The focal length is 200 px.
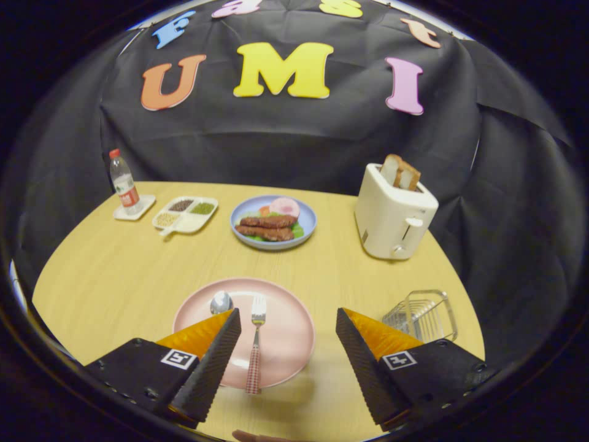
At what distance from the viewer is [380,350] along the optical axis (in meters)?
0.073

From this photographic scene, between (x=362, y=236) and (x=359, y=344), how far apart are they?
38.2 cm

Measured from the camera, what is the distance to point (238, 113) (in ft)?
1.920

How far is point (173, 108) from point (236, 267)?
739 mm

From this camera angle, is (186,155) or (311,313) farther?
(186,155)

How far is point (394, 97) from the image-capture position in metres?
0.519

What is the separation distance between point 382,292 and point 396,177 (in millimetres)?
278

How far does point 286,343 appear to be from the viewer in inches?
8.75

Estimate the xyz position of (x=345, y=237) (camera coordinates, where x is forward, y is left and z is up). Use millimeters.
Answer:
(458, -121, -46)

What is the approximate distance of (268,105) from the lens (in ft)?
1.876

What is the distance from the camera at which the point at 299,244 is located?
1.381 feet

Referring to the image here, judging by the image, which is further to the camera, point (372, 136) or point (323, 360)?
point (372, 136)

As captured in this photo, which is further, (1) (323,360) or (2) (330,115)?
(2) (330,115)

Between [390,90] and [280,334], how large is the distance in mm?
867

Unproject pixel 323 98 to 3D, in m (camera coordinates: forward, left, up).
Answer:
(0.555, -0.097, 0.489)

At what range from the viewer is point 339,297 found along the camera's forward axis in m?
0.309

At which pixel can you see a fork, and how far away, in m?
[256, 344], 0.216 m

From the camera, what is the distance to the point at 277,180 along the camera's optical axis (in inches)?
29.45

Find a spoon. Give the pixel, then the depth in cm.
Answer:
(220, 302), 25.9 cm
